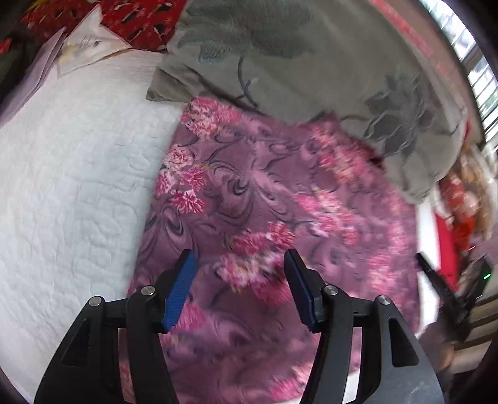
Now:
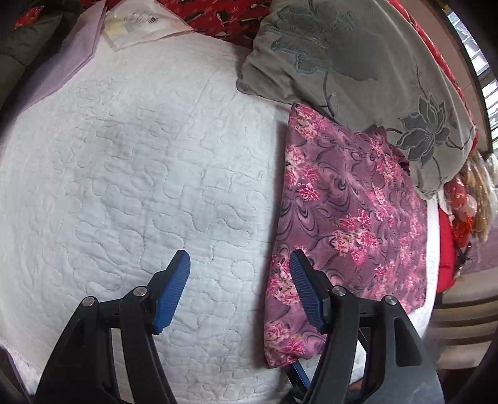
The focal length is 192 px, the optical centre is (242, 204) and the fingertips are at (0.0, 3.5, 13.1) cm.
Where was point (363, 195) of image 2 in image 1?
[286, 200]
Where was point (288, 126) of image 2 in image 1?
[179, 125]
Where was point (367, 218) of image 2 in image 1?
[288, 234]
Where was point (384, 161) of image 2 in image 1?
[333, 153]
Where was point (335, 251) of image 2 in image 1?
[223, 284]
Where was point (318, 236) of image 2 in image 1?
[198, 261]
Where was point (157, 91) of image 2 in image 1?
[70, 112]
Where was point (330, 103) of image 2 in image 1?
[248, 92]
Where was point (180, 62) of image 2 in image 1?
[102, 80]
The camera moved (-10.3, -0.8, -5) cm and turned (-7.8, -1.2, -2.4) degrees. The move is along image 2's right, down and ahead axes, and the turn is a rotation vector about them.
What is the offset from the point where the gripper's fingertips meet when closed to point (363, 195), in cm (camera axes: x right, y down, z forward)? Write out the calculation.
Same point in image 1: (286, 200)
Lens distortion: too large to triangulate
Depth ≈ 19.6 cm
Right of the camera ≈ 14.5 cm
Down from the camera ≈ -1.1 cm
From the fingertips = (right, down, depth) − fingertips = (14.5, -1.1, 19.6) − (0.0, 3.5, 13.1) = (14.5, -4.6, 6.5) cm
Would closing now pinch that exact spot? no
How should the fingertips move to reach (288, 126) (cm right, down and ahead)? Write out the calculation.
Same point in image 1: (179, 125)
Lens distortion: too large to triangulate
Depth ≈ 19.7 cm
Right of the camera ≈ 5.2 cm
Down from the camera ≈ -8.7 cm
From the fingertips = (right, down, depth) − fingertips = (5.2, -8.7, 19.7) − (0.0, 3.5, 13.1) = (5.2, -12.2, 6.6) cm
Would closing now pinch that exact spot? no
